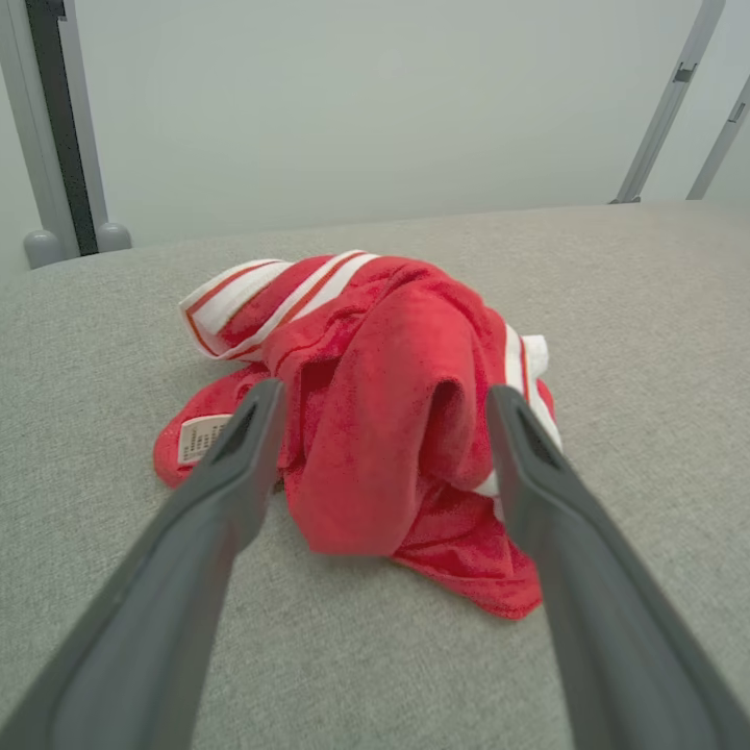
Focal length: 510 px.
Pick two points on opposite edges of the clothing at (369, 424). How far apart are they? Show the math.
Physical size ≈ 11.1 cm
Opposite edges: (325, 553), (426, 263)
Apparent size = √((426 − 325)² + (553 − 263)²) = 307 px
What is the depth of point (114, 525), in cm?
21.4
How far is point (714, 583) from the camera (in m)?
0.231
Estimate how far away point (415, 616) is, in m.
0.199
